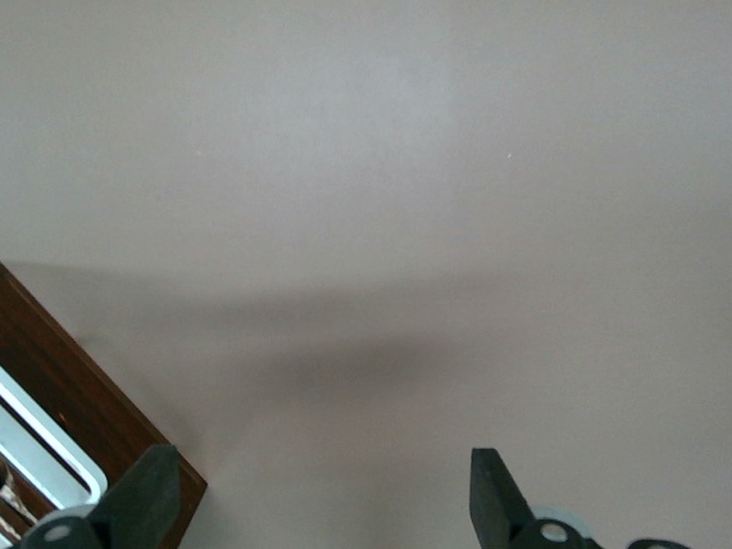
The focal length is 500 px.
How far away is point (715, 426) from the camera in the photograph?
60.4 cm

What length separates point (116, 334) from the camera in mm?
567

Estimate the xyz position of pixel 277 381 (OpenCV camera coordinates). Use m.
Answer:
(-0.104, 0.126, 0.583)

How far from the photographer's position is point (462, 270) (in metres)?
0.557

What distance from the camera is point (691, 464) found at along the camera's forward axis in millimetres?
615

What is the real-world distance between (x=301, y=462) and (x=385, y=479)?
105 mm

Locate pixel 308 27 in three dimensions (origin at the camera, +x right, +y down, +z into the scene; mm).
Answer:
(-59, -249, 498)

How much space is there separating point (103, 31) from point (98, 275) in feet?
0.839

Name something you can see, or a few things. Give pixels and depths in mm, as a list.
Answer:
- white handle (14, 420): 412 mm

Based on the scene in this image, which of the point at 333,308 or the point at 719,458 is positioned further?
the point at 719,458

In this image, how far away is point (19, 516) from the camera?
382 millimetres

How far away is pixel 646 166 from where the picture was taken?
1.757 feet

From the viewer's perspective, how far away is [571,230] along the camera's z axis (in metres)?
0.549

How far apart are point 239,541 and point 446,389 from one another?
1.085ft

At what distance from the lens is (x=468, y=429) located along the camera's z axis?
23.60 inches

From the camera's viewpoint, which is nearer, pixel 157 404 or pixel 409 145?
pixel 409 145

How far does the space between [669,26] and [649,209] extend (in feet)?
0.608

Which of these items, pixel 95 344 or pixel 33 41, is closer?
pixel 33 41
